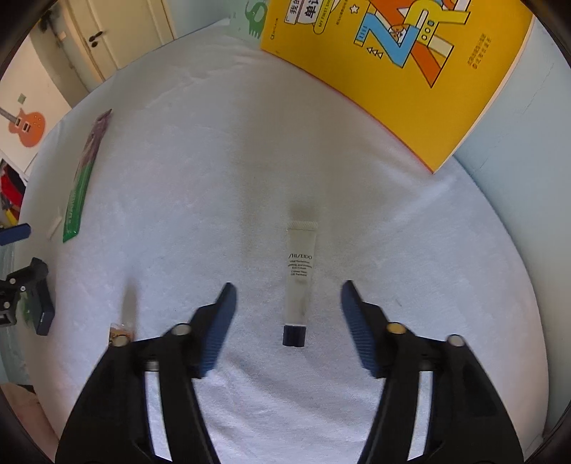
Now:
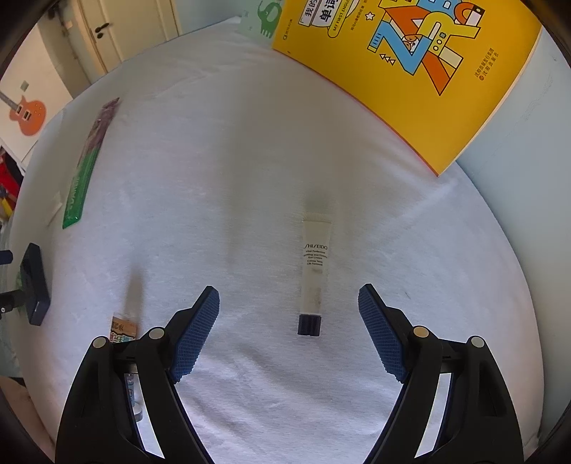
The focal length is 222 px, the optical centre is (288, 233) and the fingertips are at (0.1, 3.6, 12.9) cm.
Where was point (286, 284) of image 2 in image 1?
[273, 295]
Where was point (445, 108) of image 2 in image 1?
[438, 101]
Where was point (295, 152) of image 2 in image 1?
[283, 157]
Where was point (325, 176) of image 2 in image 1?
[312, 181]
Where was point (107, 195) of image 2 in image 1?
[103, 207]
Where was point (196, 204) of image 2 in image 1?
[186, 215]
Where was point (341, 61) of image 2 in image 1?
[329, 57]
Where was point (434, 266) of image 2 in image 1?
[430, 271]
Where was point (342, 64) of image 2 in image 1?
[330, 61]
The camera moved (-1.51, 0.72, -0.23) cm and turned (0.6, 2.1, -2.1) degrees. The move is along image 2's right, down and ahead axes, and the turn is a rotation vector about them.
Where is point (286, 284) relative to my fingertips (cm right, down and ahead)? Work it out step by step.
In image 1: (273, 295)
Lens distortion: small
With the camera's turn undone = (273, 295) rotated by (-0.6, -2.1, 2.1) degrees = (262, 297)
Disparity in x = 262 - 286 = -24 px
Pixels from centre = 262 - 288 = -26 px
Depth = (focal length · move right - pixels from centre · move ahead) / disparity = (222 · (-1.51) - (-26) · (-0.23)) / (-24) = (-335.22 - 5.98) / (-24) = -341.2 / (-24) = 14.2 cm
Right of the camera = (x - centre x) · depth / focal length = (286 - 288) · 14.2 / 222 = -0.1 cm
Down from the camera = (y - centre y) · depth / focal length = (284 - 233) · 14.2 / 222 = 3.3 cm
From the fingertips = (right, down, depth) - fingertips = (-0.1, 3.3, 14.2) - (0.1, 3.6, 12.9) = (-0.2, -0.3, 1.3) cm
Would closing now pinch that exact spot? maybe
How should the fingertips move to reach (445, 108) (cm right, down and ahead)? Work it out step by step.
In image 1: (438, 101)
Lens distortion: too large to triangulate
Depth by eye ≈ 13.5 cm
Right of the camera ≈ 13.8 cm
Down from the camera ≈ -11.1 cm
From the fingertips = (right, down, depth) - fingertips = (13.8, -11.1, 13.5) - (0.1, 3.6, 12.9) = (13.7, -14.7, 0.6) cm
Would closing now pinch that exact spot? no
